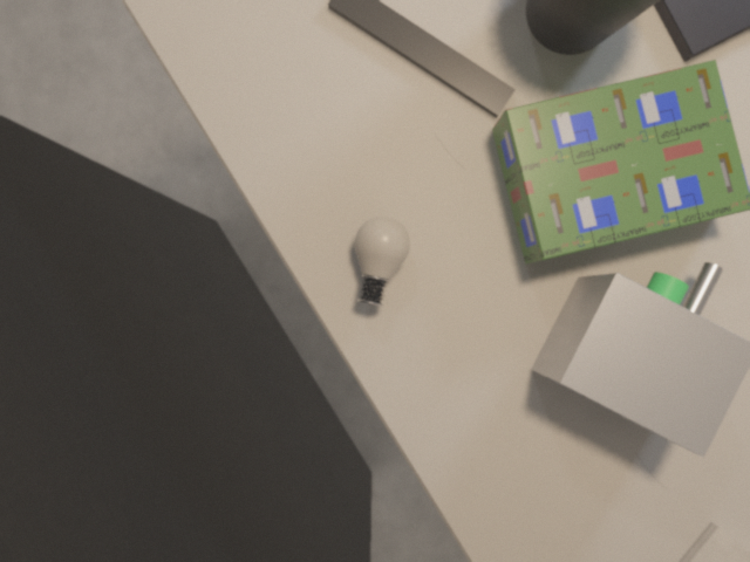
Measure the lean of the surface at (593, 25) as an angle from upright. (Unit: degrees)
7
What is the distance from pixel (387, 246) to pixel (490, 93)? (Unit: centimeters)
12.3
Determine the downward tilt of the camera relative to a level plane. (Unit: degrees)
88
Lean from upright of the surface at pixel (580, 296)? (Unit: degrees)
0
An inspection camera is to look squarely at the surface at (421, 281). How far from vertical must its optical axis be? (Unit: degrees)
0
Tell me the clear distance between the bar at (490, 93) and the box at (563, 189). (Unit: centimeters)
0.6
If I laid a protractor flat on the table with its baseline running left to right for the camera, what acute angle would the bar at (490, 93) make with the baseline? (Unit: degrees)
33
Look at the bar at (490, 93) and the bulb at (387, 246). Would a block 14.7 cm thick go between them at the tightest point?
No
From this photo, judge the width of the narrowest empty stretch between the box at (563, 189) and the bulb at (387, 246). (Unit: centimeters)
6.9
